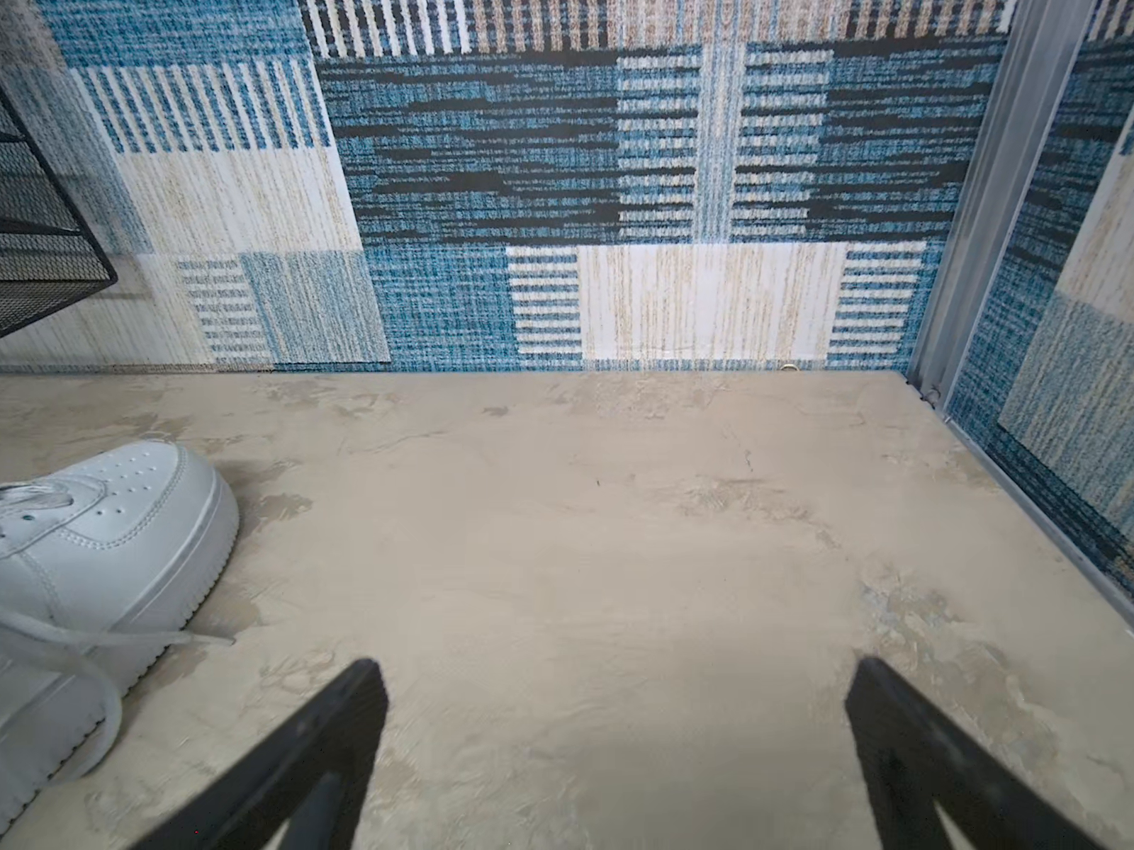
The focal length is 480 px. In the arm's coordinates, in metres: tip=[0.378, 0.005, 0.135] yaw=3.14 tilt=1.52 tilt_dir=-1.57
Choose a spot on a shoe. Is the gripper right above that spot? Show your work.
Shoe: at (78, 560)
Going straight down, the gripper lands: below the image
Gap right in the image ≈ -0.247 m
Gap up in the image ≈ 0.105 m
Image right, in the arm's axes = (cos(yaw), sin(yaw)) = (cos(3.14), sin(3.14)) = (-1.000, 0.002)
Image up, in the arm's axes = (-sin(yaw), cos(yaw)) = (-0.002, -1.000)
Move = gap right × image right + gap up × image up = -0.247 × (-1.000, 0.002) + 0.105 × (-0.002, -1.000) = (0.247, -0.105) m
Goal = tip + move = (0.378, 0.005) + (0.247, -0.105) = (0.625, -0.100) m
Length of the move = √(0.247² + (-0.105)²) = 0.268 m
Lined up (within 0.02 m)? 0.268 ≥ 0.02, so no
